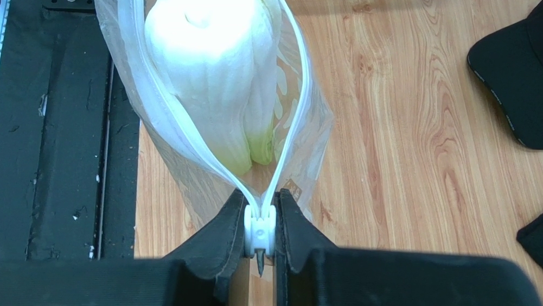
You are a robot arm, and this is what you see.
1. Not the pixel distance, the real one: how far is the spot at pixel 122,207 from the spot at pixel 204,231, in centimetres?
30.9 centimetres
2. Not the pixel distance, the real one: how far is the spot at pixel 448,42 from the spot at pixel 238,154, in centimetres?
44.6 centimetres
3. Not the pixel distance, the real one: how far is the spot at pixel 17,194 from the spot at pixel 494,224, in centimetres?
52.3 centimetres
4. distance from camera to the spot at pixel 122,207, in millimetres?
370 millimetres
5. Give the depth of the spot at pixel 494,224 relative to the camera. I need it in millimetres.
411 millimetres
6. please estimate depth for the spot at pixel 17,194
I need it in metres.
0.343 metres
